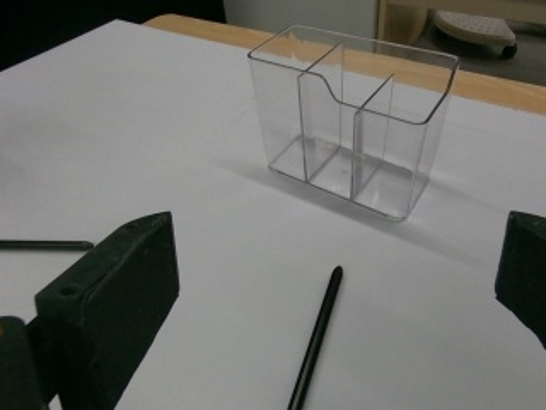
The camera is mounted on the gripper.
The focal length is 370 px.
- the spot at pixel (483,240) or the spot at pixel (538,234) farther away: spot at pixel (483,240)
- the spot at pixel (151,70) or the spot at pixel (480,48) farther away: spot at pixel (480,48)
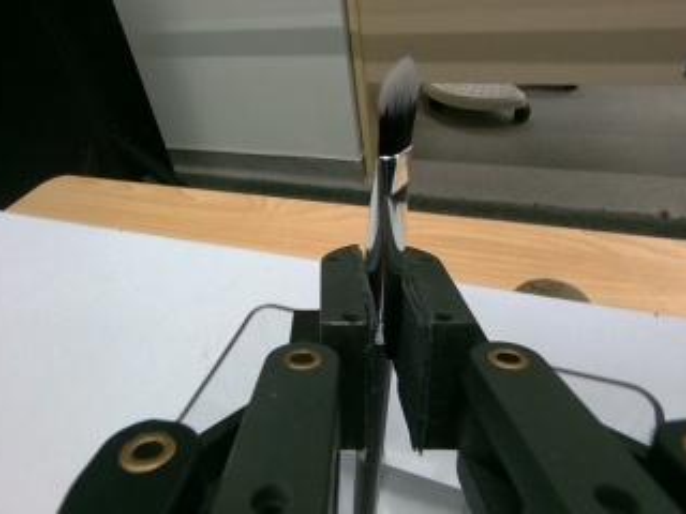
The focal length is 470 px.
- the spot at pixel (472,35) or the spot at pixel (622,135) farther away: spot at pixel (622,135)
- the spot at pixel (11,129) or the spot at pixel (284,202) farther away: spot at pixel (11,129)
